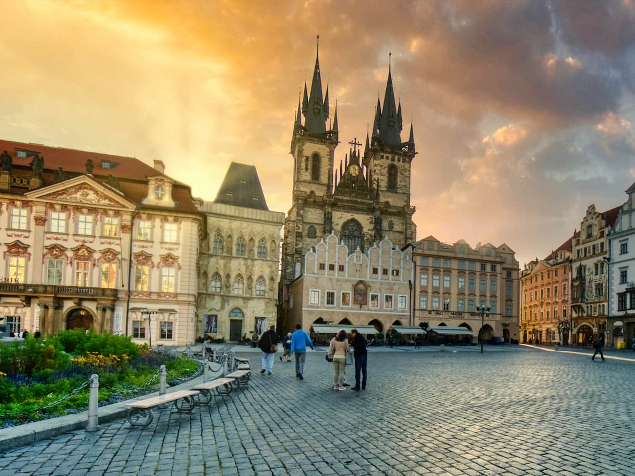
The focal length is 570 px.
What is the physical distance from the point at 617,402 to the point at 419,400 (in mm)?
4348

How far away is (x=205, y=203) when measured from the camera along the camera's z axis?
52.9 meters

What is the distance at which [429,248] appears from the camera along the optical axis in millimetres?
65845

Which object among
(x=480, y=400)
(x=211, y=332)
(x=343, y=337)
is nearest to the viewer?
(x=480, y=400)

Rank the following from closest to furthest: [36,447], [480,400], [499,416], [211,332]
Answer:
[36,447] → [499,416] → [480,400] → [211,332]

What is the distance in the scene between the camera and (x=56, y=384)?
11.6 metres

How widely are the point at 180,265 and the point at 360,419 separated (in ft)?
123

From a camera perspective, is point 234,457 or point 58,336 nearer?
point 234,457

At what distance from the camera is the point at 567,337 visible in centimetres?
6470

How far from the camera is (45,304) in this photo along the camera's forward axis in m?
42.0

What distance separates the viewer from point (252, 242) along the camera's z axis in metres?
53.5

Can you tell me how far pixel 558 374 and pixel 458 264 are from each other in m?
47.7

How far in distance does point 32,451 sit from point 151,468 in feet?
6.29

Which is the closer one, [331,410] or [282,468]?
[282,468]

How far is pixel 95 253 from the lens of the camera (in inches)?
1738

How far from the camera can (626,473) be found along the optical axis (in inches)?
244

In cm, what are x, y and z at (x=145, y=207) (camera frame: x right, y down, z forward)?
(-1286, -234, 4544)

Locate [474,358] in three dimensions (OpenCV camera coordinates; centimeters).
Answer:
(923, 703, 3249)

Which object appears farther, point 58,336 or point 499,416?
point 58,336

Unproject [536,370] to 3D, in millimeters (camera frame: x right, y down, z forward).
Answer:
(8565, 5174, 21370)

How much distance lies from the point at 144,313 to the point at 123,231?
6292 mm

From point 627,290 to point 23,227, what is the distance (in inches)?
2067

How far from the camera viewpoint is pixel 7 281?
42.3 m
